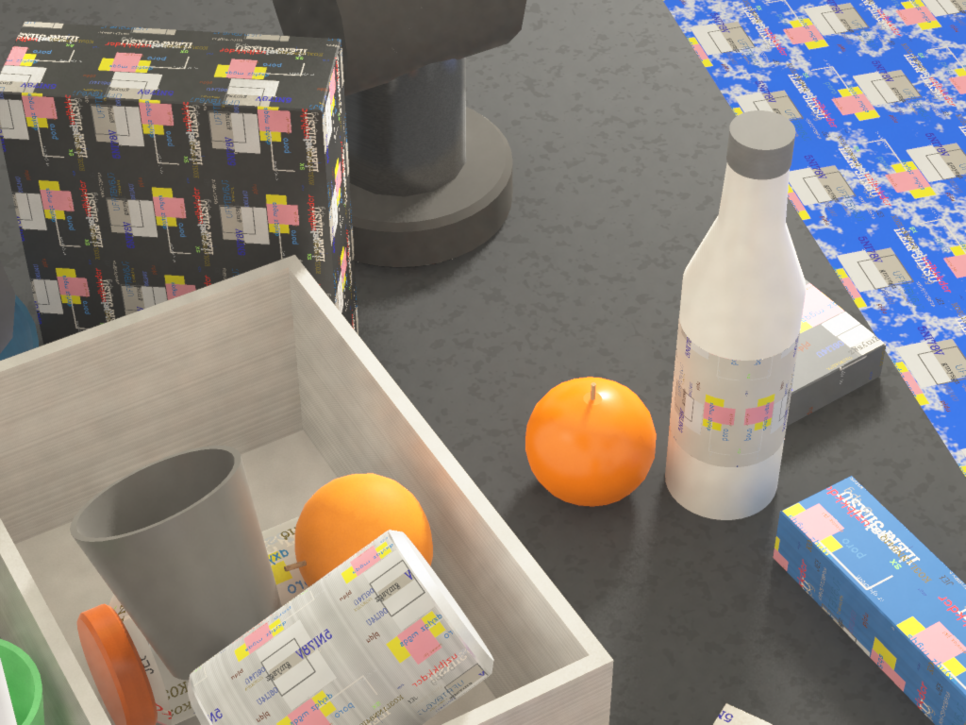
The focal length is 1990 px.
Tell me which of the box at (173,165) and the cup at (185,556) sits nearer to the lens. cup
From the camera, how far is the spot at pixel (667,344) in cm? 114.0
How far does the camera sit from the bottle at (738,333) in cm? 95.1
Guess how far the spot at pixel (125,664) is from the lens. Use cm. 89.5
Distance, the spot at pixel (179,507) to the cup at (185,556) in cm? 7.0
From the viewpoint of this shot, is the spot at pixel (741,133) under 200 cm away? Write 1 for yes and 0 for no. 1
Work out which of the spot at pixel (179,507) and the spot at pixel (879,326) is closer to the camera. spot at pixel (179,507)
Is the spot at pixel (58,669) less than 200 cm away from where the picture was taken? Write 1 for yes and 0 for no. 1
